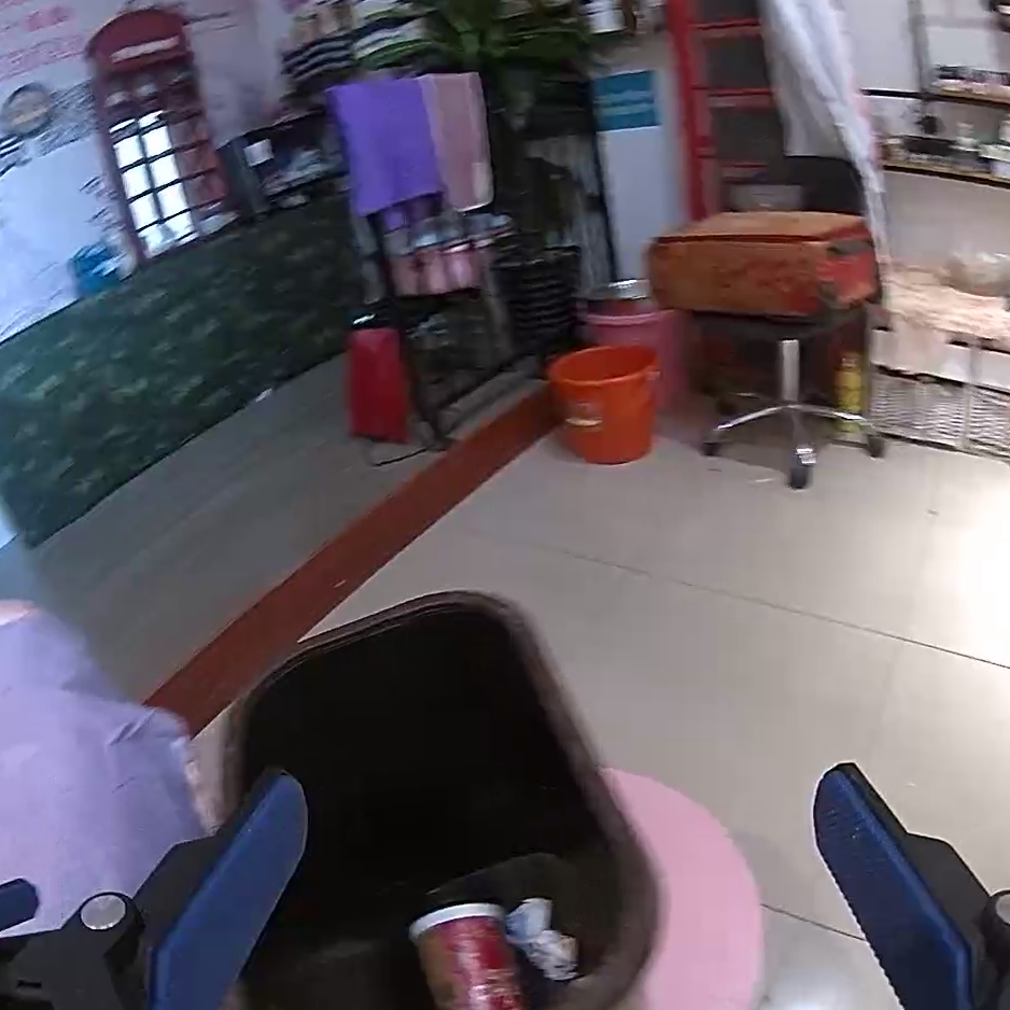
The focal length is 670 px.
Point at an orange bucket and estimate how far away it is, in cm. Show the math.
Pixel: (605, 404)
Edges: (556, 412), (662, 395)
Apparent size = √((662 − 556)² + (412 − 395)²) = 107 px
Actual size ≈ 28.5 cm
Depth = focal length × actual size / apparent size = 670 × 28.5 / 107 = 178.5 cm
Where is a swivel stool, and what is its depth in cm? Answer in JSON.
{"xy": [788, 372], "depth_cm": 160.3}
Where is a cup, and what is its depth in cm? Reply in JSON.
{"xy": [471, 975], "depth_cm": 43.0}
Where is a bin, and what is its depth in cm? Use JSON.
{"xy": [401, 738], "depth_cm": 47.0}
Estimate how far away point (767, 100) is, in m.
1.375
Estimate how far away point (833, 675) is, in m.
1.072
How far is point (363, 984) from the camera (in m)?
0.431
